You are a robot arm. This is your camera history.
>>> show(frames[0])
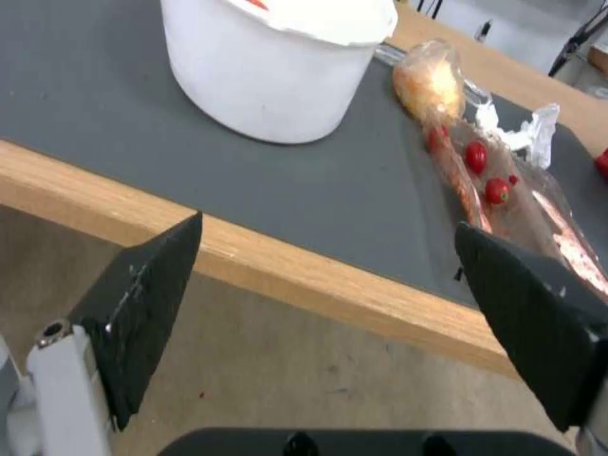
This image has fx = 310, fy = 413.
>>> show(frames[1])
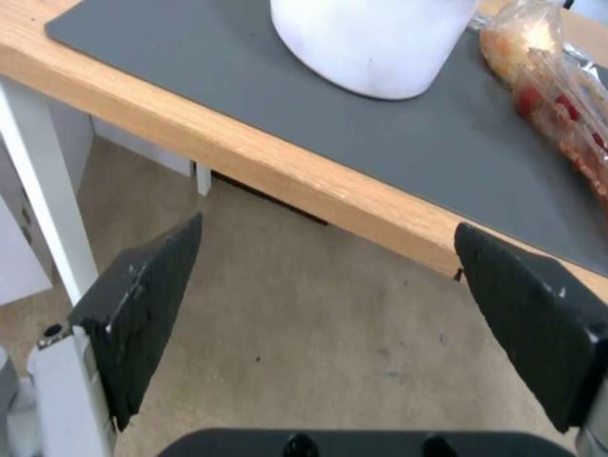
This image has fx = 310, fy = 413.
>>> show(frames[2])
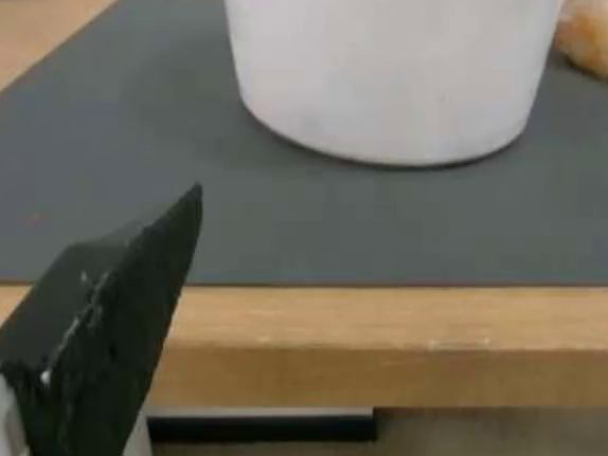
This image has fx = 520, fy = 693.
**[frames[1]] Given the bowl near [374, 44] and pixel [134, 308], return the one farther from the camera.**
the bowl near [374, 44]

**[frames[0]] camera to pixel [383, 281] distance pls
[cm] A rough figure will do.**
24 cm

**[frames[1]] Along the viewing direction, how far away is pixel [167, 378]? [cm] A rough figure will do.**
78 cm

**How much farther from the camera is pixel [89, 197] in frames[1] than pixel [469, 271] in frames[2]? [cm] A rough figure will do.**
79 cm

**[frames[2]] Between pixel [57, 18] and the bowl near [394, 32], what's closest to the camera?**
the bowl near [394, 32]

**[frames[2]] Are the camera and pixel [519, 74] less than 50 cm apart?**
yes

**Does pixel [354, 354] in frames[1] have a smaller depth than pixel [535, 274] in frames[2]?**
no

